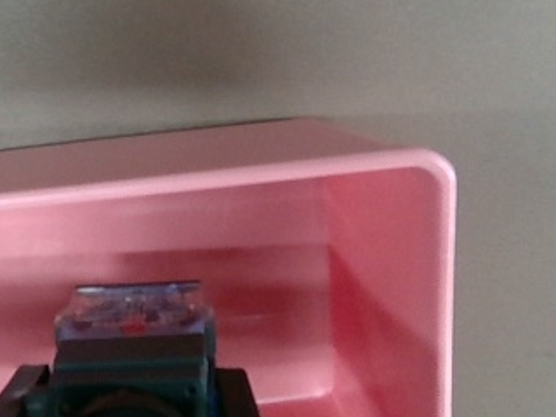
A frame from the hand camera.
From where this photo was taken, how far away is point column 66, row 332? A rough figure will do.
~152 mm
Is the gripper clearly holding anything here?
No, I can't make out any separate object being held, only the dark gripper with a clear, purplish piece at its tip.
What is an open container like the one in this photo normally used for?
It is normally used for storing or carrying things.
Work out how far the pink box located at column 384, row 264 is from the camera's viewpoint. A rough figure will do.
~176 mm
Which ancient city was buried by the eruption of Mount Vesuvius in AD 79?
Pompeii was buried by that eruption, along with nearby towns such as Herculaneum.
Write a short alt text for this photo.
A robot gripper with a clear tip reaches over an open pink plastic bin on a plain grey surface.
